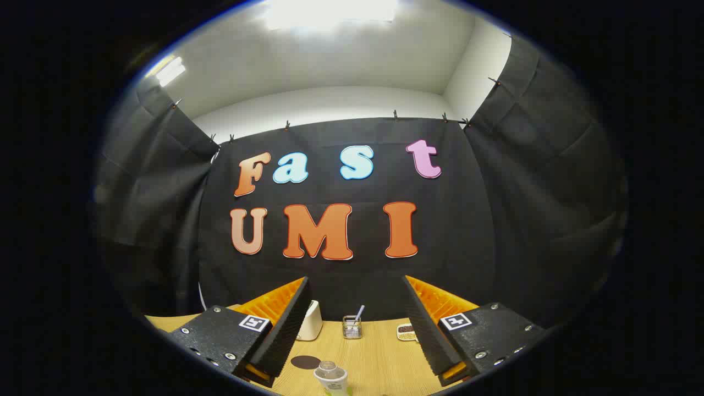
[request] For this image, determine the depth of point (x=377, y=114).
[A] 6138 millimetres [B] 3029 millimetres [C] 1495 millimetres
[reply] C
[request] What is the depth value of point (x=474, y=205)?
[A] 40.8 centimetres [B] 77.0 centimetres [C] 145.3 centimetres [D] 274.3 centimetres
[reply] B
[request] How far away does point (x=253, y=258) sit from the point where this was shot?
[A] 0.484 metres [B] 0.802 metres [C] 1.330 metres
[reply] B
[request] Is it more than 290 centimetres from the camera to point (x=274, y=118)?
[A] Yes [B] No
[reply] B
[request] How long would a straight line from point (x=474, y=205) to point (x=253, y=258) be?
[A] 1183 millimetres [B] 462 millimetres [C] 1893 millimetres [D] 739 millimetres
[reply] A
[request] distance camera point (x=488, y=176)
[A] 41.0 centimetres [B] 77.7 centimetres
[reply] B
